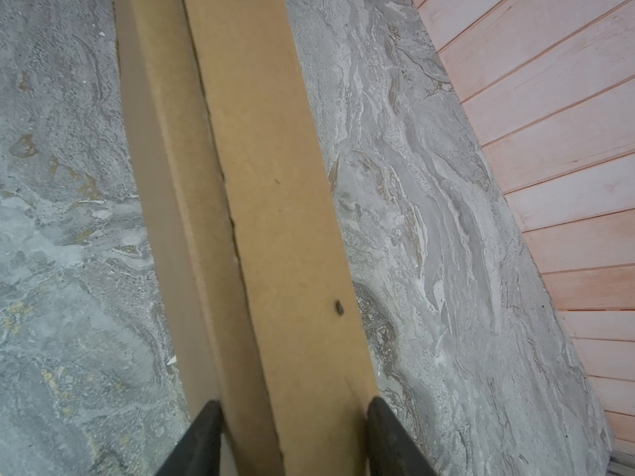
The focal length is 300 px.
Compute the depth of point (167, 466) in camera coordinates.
0.065 m.
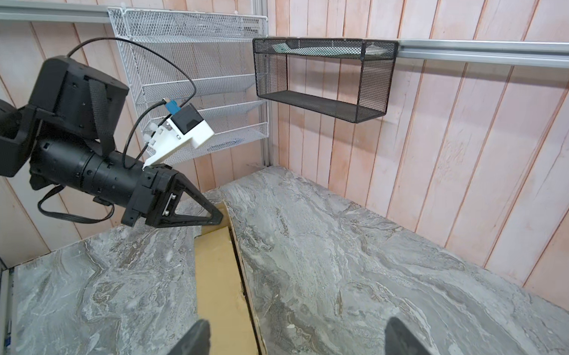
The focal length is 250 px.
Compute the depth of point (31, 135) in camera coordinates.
0.267 m.
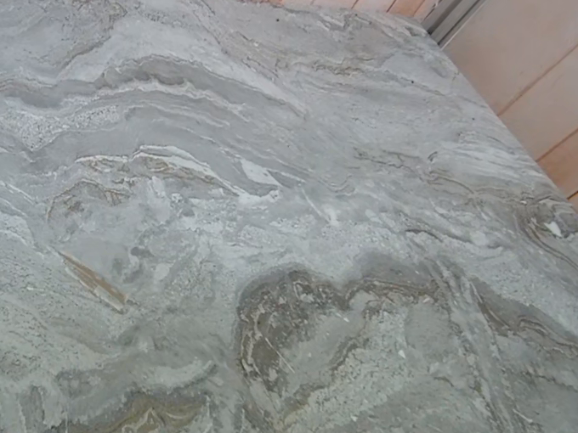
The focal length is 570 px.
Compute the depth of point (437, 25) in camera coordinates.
0.870 m.
